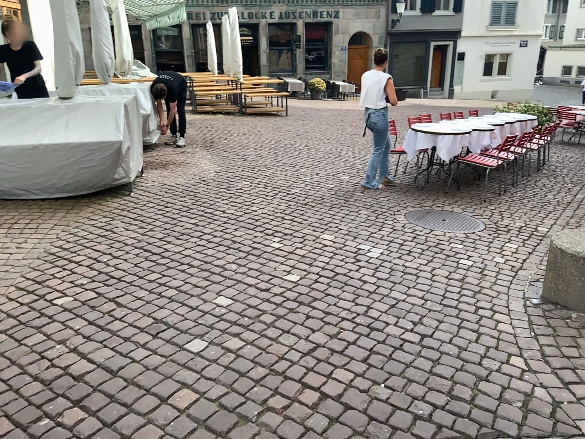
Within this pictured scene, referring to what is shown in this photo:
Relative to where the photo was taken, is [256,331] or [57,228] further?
[57,228]

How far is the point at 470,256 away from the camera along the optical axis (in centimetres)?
395

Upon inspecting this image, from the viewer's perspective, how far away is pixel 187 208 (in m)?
4.77

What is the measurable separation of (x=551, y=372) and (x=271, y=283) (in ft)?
5.44

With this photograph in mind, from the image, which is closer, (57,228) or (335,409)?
(335,409)

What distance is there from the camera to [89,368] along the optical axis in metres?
2.25

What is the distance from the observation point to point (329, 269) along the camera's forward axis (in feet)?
11.5

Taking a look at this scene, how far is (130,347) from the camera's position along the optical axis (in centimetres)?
242

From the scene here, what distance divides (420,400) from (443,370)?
0.94 feet

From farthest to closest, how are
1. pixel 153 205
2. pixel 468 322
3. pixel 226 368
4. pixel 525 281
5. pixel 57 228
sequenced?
pixel 153 205
pixel 57 228
pixel 525 281
pixel 468 322
pixel 226 368

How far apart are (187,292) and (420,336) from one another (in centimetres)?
141

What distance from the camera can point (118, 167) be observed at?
191 inches

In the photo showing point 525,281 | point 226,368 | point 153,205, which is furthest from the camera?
point 153,205

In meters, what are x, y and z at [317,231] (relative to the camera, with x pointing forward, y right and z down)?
(4.34, 0.27, 0.10)

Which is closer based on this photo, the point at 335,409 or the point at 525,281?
the point at 335,409

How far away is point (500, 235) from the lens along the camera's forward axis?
4520 millimetres

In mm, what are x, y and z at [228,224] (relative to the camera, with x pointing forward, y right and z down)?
(4367, -529, 39)

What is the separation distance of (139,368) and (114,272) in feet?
3.86

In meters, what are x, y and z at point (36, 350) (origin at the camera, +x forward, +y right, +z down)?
(2.38, -1.22, 0.63)

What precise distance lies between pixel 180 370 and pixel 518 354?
1717mm

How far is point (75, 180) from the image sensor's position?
15.7ft

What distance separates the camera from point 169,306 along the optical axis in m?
2.85

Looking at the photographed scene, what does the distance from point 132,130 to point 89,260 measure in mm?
1907
